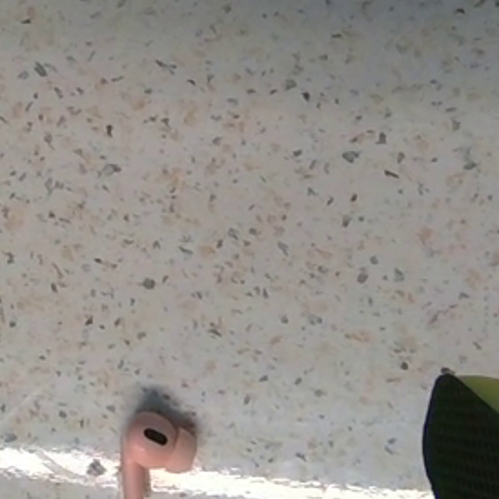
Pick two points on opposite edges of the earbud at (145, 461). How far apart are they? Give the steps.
Actual size: about 2.0 cm
Endpoints: (120, 456), (188, 470)
Apparent size = sqrt((188 - 120)^2 + (470 - 456)^2) = 69 px
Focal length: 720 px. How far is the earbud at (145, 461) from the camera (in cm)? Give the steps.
Distance = focal length * actual size / apparent size = 720 * 2.0 / 69 = 20.9 cm
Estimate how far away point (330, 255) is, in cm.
20.5
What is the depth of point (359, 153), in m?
0.20
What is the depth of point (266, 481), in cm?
21.1
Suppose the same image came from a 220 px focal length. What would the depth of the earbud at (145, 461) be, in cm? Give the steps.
Distance = focal length * actual size / apparent size = 220 * 2.0 / 69 = 6.4 cm
